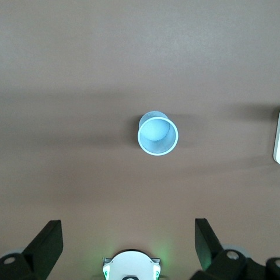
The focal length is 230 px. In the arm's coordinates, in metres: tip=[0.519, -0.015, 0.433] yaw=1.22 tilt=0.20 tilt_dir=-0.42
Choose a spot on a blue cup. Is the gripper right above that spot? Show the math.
Blue cup: at (157, 133)
Where the gripper would land: (139, 111)
Error right in the picture ≈ 0.047 m
Error up in the picture ≈ -0.057 m
Picture right, in the arm's axes = (cos(yaw), sin(yaw)) = (cos(1.22), sin(1.22)) = (0.344, 0.939)
Picture up, in the arm's axes = (-sin(yaw), cos(yaw)) = (-0.939, 0.344)
Move = error right × picture right + error up × picture up = 0.047 × (0.344, 0.939) + (-0.057) × (-0.939, 0.344) = (0.070, 0.025) m
Goal = tip + move = (0.519, -0.015) + (0.070, 0.025) = (0.589, 0.010) m
Distance to move = √(0.070² + 0.025²) = 0.074 m
Lined up (within 0.02 m)? 0.074 ≥ 0.02, so no
